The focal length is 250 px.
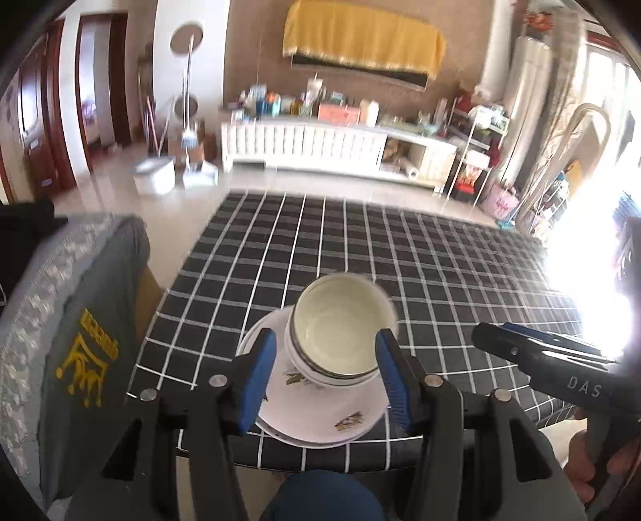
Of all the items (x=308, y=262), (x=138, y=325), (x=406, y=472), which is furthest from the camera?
(x=138, y=325)

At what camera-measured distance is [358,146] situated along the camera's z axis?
154.8 centimetres

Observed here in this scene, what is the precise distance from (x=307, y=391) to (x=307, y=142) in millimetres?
1618

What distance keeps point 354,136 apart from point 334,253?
136.5 centimetres

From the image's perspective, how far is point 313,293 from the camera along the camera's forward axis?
0.733 feet

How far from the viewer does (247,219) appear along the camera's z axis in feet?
1.646

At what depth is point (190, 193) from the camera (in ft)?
4.495

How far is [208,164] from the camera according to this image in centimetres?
154.8

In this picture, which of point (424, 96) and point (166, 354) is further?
point (424, 96)

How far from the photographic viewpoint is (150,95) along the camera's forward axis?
1320 millimetres

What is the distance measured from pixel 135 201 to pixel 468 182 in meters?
2.503

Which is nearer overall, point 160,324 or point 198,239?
point 160,324

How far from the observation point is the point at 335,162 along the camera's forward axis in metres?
1.637

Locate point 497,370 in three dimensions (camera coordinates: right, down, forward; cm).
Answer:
(28.8, 16.9, 30.6)

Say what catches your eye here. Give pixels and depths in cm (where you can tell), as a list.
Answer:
- white grid (361, 249): 47.5 cm
- blue-clad knee (321, 497)

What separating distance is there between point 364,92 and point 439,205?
1062 millimetres

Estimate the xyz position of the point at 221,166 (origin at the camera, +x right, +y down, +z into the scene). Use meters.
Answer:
(-0.796, -0.787, 1.661)

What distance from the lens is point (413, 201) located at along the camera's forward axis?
5.277 ft
